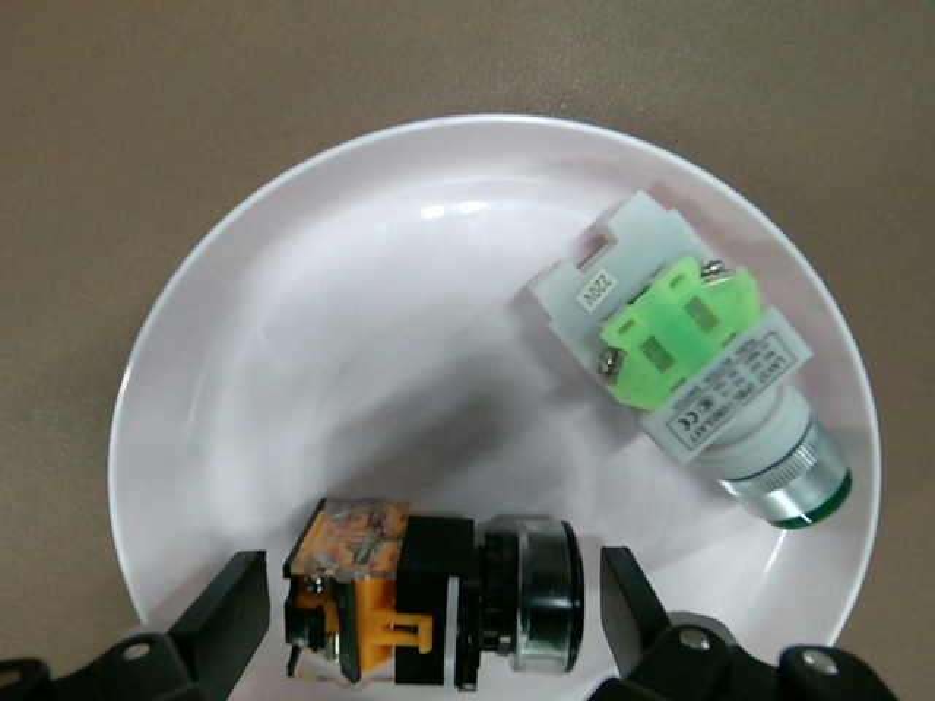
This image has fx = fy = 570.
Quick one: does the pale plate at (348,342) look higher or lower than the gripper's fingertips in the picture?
Higher.
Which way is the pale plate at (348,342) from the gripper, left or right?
Left.
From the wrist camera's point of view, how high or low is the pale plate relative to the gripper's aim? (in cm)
Up 6.4 cm.
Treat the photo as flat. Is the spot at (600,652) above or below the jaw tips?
Below.
